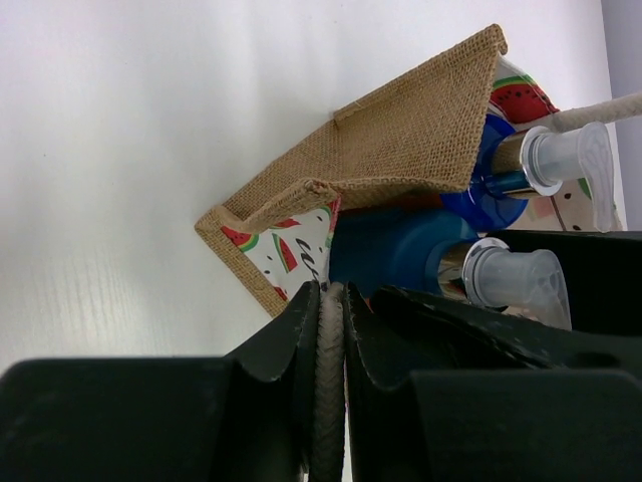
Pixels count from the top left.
Give the horizontal offset in the image from the fingertips to the bottle @ <428, 251>. Roughly is fine. Reply in plain English. Approximately 4 cm to the right.
Report the depth value at the bottle @ <428, 251>. Roughly is fine. Reply in plain English. It's about 15 cm away.
